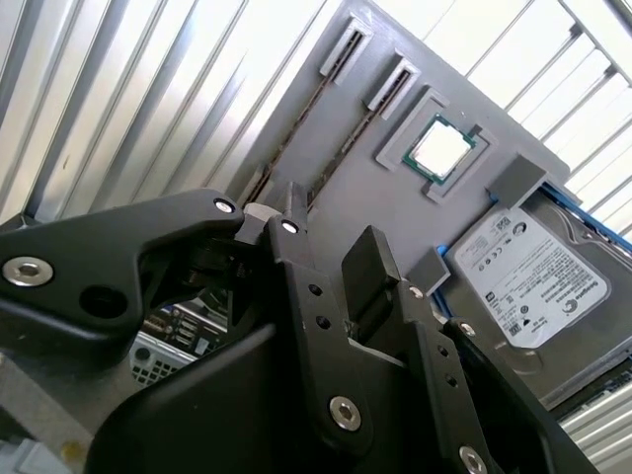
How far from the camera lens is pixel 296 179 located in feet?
0.93

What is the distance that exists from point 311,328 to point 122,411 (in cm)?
3.5

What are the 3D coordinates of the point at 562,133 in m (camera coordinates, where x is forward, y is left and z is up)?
(0.279, -0.178, 0.074)

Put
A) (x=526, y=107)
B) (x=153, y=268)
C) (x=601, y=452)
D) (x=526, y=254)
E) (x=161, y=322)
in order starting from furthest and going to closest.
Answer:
(x=601, y=452), (x=161, y=322), (x=526, y=107), (x=526, y=254), (x=153, y=268)

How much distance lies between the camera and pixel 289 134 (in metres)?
0.27

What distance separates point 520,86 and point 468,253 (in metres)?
0.12

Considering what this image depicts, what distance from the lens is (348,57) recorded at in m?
0.23

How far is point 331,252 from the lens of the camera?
0.32 m

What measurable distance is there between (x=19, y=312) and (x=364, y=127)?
0.23m

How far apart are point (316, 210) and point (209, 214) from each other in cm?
20.1

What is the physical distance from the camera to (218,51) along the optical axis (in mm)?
248

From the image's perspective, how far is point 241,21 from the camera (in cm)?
24.0

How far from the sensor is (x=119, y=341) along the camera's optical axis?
6.0 centimetres

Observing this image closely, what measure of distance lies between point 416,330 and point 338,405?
0.04m

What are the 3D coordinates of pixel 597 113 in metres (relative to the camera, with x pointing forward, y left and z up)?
(0.272, -0.199, 0.087)

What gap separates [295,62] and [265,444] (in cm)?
24.0

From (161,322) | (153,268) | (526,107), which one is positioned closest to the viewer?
(153,268)

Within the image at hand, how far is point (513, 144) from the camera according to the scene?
0.898ft

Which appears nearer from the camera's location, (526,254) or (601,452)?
(526,254)

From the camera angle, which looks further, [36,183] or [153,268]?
[36,183]

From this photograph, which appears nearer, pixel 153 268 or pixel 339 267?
pixel 153 268

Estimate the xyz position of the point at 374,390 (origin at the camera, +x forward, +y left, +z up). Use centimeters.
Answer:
(8.0, -1.2, -3.2)

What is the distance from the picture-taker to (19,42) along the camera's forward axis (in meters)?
0.24
